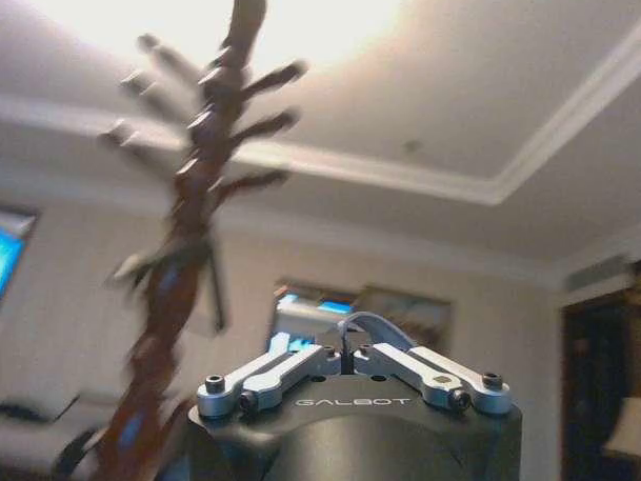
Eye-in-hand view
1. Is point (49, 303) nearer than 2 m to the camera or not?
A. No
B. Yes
A
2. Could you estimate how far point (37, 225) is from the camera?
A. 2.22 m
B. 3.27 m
B
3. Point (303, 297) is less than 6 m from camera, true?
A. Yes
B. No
A
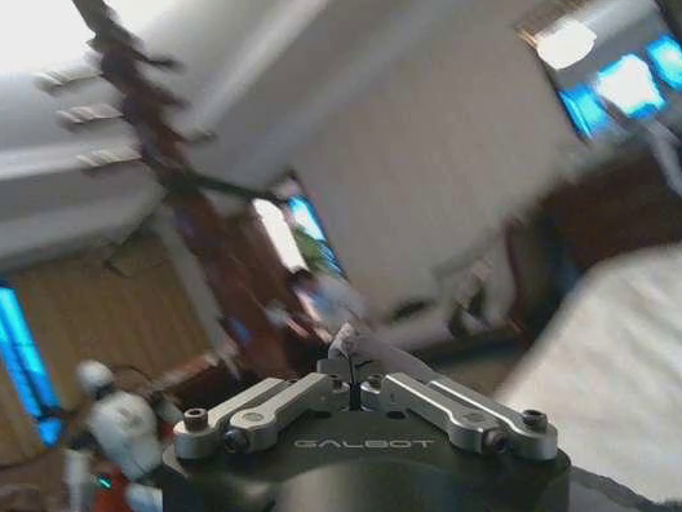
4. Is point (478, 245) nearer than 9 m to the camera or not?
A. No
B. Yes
B
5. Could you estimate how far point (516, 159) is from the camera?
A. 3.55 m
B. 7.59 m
A
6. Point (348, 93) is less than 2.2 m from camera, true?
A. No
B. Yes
A
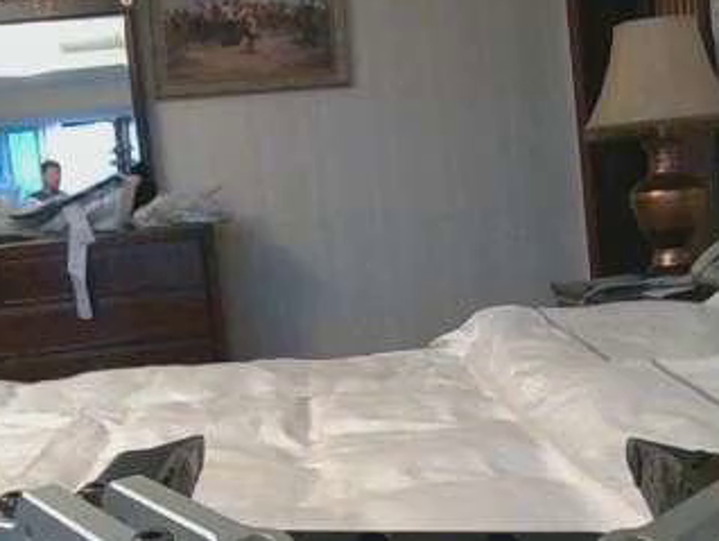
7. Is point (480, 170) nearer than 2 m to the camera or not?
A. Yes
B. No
B
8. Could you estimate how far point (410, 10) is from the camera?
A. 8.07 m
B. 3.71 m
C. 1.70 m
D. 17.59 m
B
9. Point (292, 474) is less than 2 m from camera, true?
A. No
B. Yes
B
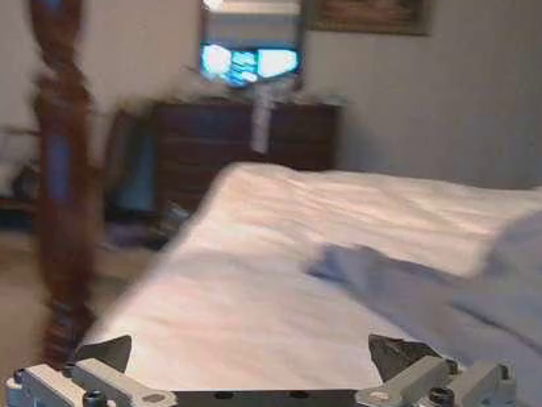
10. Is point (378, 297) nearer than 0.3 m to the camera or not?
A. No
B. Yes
A
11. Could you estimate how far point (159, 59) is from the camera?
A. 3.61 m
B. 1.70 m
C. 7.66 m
A
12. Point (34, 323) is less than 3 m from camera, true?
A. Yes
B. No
A
